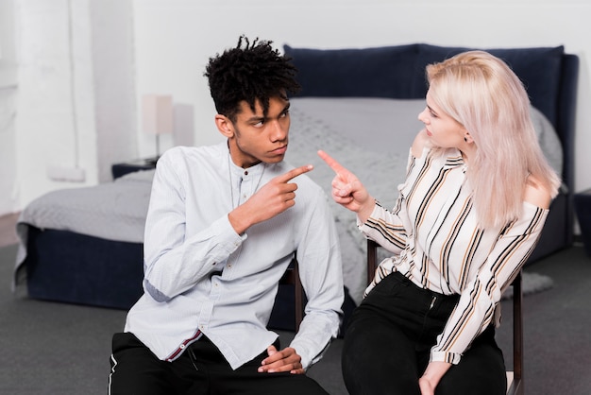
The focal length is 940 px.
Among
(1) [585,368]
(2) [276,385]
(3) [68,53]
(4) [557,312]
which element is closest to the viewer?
(2) [276,385]

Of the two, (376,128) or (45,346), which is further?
(376,128)

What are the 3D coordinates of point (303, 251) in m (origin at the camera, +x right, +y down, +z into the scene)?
(0.02, 0.12, 2.11)

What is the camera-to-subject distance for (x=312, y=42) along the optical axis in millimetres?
5609

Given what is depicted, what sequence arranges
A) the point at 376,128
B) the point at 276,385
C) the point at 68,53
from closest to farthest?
the point at 276,385 < the point at 376,128 < the point at 68,53

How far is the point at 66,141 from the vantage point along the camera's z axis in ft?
19.4

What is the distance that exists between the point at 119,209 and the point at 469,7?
7.83 feet

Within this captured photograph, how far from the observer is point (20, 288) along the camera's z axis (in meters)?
4.13

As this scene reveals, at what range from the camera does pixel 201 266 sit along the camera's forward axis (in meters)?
1.97

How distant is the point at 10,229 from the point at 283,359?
13.2ft

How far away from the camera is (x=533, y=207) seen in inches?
77.7

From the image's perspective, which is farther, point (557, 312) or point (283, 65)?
point (557, 312)

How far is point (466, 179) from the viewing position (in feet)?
6.72

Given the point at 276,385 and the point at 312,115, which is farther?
the point at 312,115

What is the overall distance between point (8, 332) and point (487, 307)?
2.36 meters

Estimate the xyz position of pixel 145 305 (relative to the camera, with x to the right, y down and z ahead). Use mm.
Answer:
(-336, 243, 2105)

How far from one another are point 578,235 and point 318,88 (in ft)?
5.40

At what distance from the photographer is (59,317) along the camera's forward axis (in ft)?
12.8

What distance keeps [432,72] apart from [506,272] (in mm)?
458

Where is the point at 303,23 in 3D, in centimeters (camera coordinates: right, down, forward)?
(5, -104, 561)

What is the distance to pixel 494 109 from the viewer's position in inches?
76.3

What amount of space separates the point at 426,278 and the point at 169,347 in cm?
58

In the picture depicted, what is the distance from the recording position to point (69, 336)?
3670 millimetres
